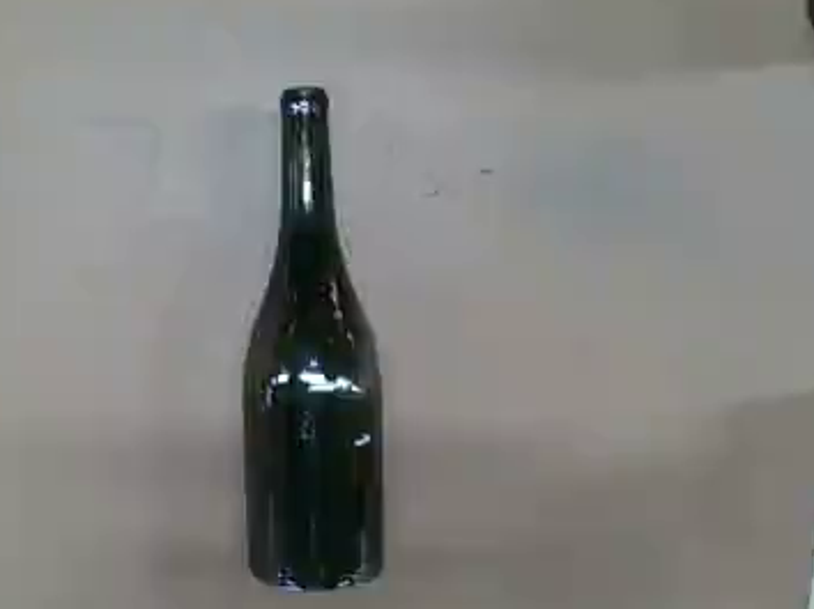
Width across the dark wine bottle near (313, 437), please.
74 millimetres
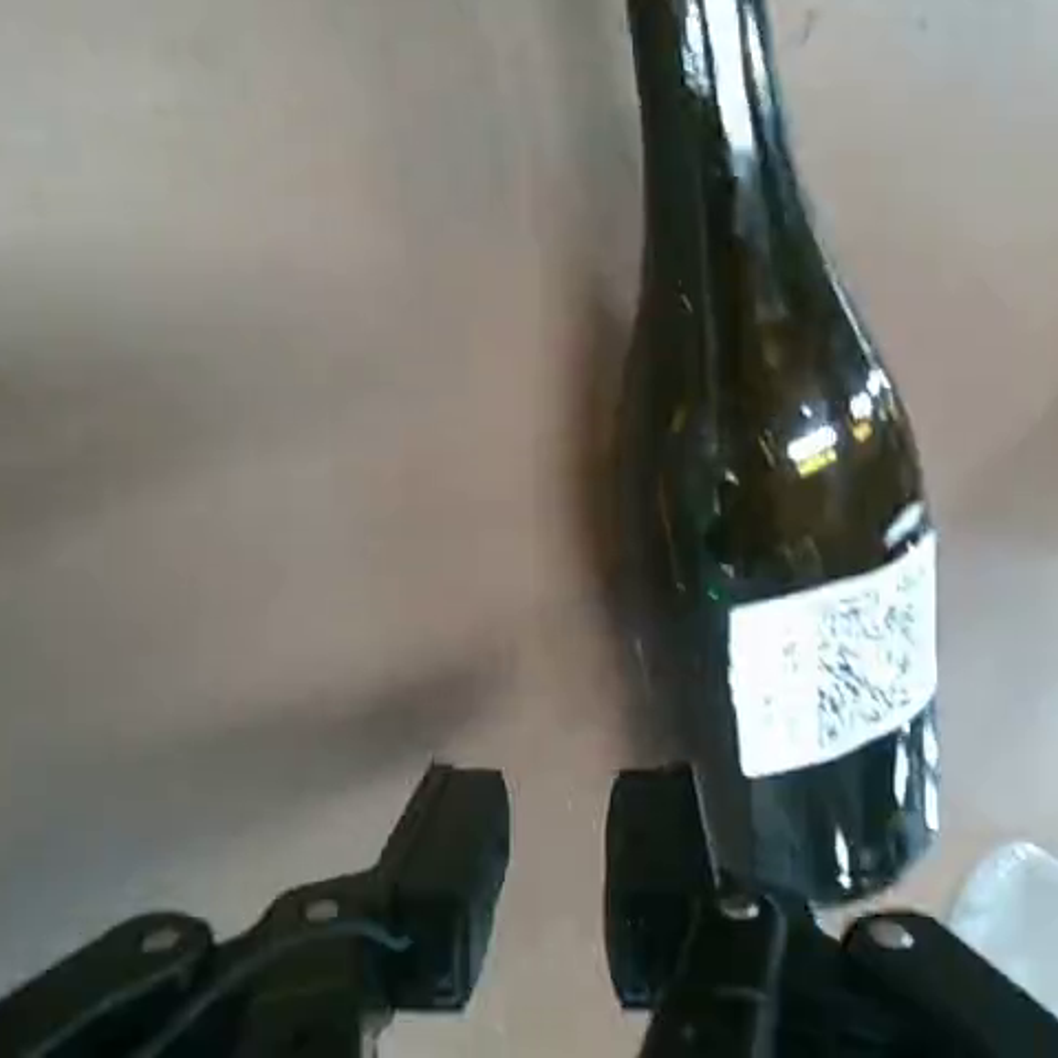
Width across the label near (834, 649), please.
61 millimetres
